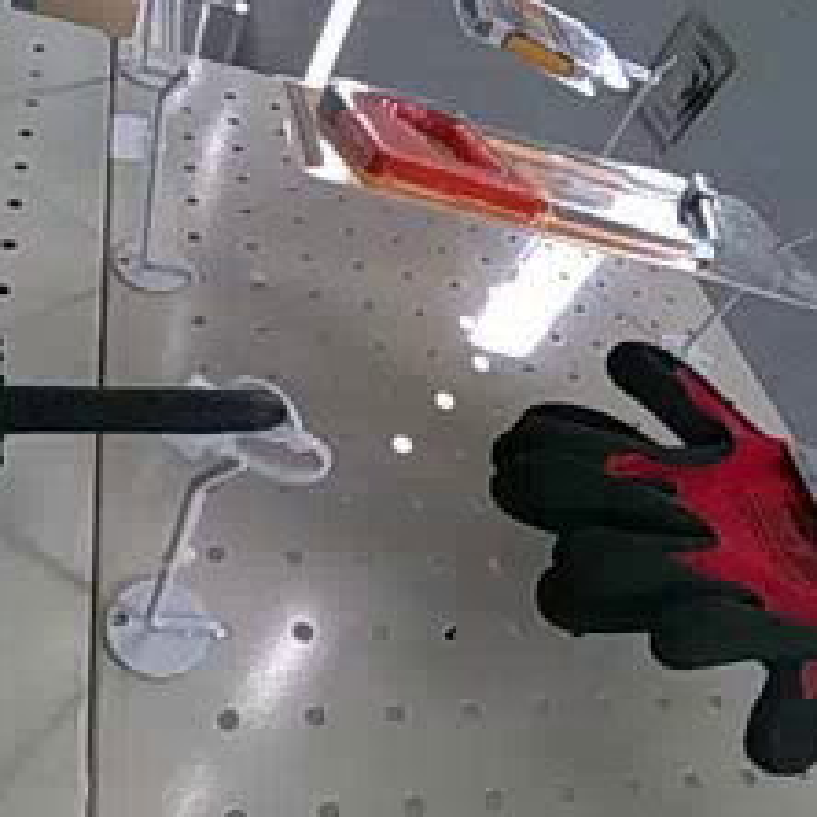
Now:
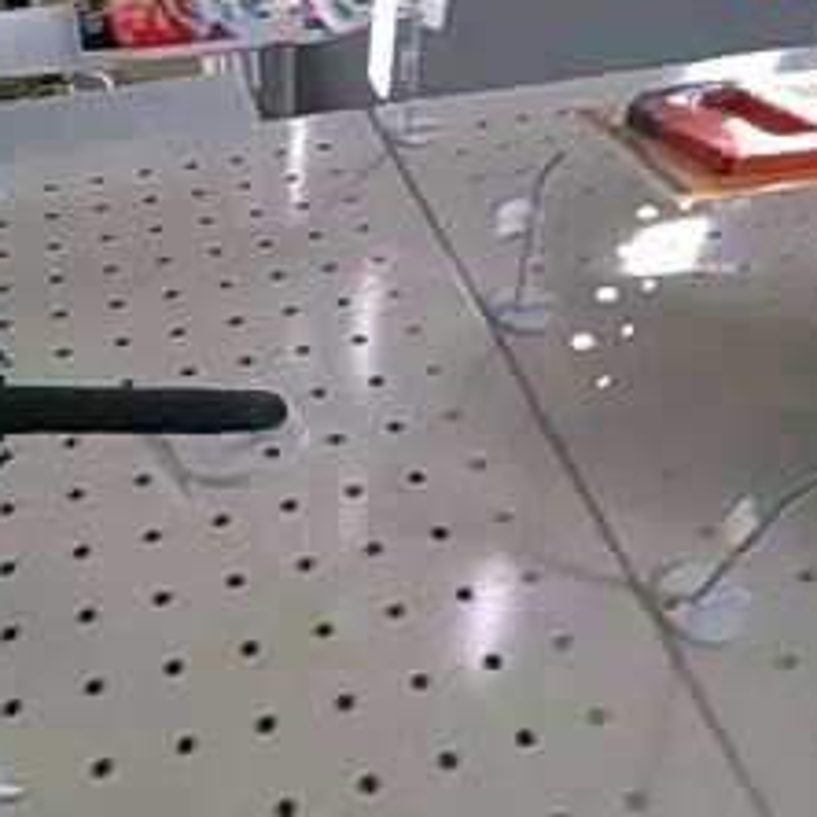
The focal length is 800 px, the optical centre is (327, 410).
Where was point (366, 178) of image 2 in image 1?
[69, 92]
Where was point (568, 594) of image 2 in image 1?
[1, 572]
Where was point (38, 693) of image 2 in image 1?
out of view
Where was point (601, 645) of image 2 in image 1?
[3, 642]
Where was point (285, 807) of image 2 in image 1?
out of view
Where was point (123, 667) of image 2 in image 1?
out of view
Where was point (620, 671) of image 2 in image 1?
[7, 678]
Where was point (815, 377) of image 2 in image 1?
[430, 436]
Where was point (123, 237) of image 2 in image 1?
out of view
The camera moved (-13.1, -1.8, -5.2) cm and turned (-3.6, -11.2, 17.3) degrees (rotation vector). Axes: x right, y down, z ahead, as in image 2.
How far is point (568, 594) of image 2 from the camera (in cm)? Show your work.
In image 1: (1, 572)
Lens distortion: small
Without the rotation = (1, 572) rotated by (3.6, 11.2, -17.3) degrees = (223, 575)
Disparity in x = 223 − 568 = -345 px
Pixels from centre = 223 − 327 = -104 px
Depth = (focal length × move right − pixels from centre × move ahead) ÷ disparity = (800 × (-13.1) − (-104) × (-5.2)) ÷ (-345) = (-10480 − 540.8) ÷ (-345) = -11020.8 ÷ (-345) = 31.9 cm
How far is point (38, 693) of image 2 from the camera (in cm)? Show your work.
In image 1: out of view, so can't triangulate
Depth ≈ 28.7 cm
